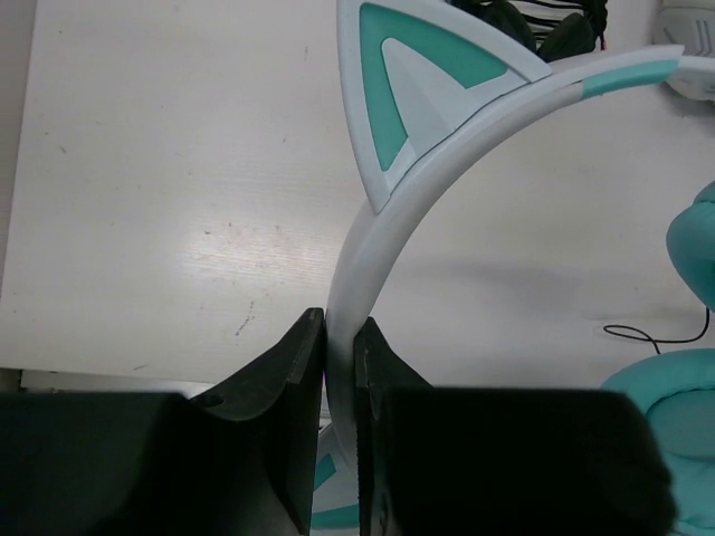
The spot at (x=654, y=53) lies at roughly 10.3 cm from the camera.
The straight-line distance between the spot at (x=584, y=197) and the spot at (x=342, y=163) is 27.5 cm.
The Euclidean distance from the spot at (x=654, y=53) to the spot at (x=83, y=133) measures 53.5 cm.
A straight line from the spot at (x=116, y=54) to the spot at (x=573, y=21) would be 48.5 cm long.
